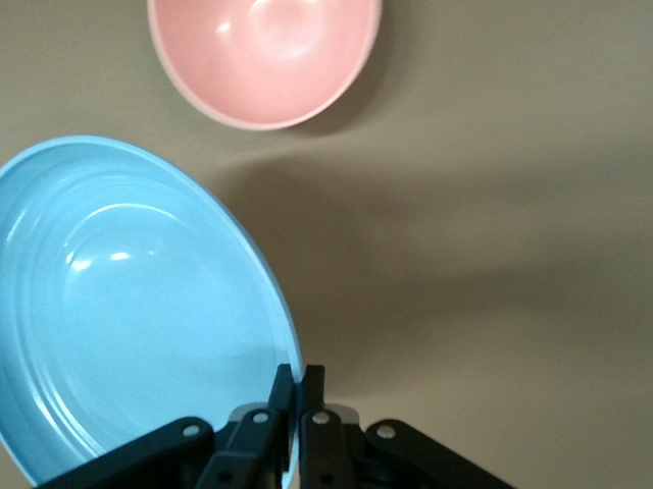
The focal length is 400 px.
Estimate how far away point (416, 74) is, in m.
0.267
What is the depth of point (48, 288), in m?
0.192
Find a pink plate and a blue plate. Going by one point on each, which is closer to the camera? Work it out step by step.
Pink plate: pixel (261, 65), depth ~ 26.8 cm
Blue plate: pixel (144, 313), depth ~ 18.3 cm
Depths: 18.3 < 26.8
Answer: blue plate
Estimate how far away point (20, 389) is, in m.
0.196
